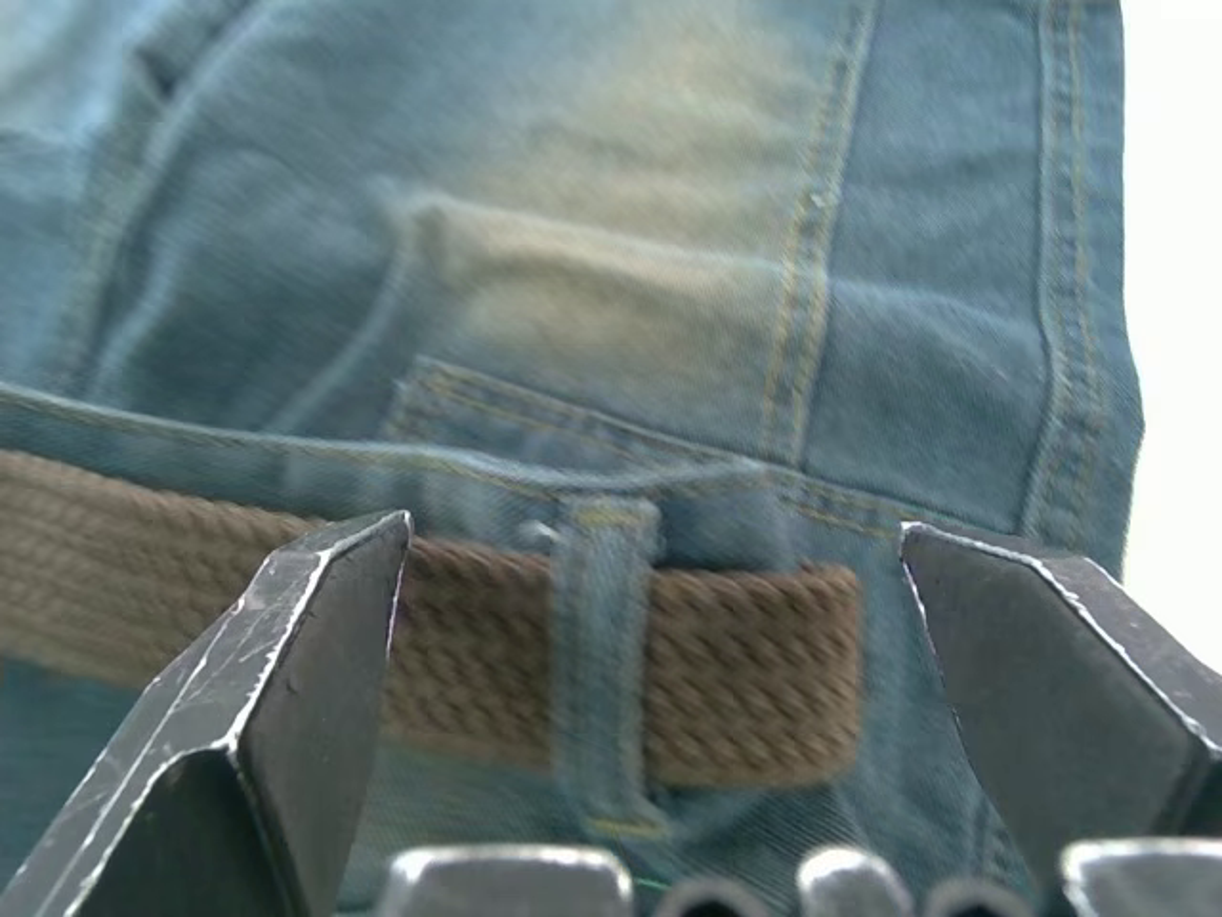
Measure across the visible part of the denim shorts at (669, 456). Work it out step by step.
Real span ≈ 22.9 cm
Edges: (42, 456), (1133, 456)
Apparent span = 1133 - 42 = 1091 px
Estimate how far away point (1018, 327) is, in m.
0.187
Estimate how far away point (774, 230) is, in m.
0.206
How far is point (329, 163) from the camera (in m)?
0.207
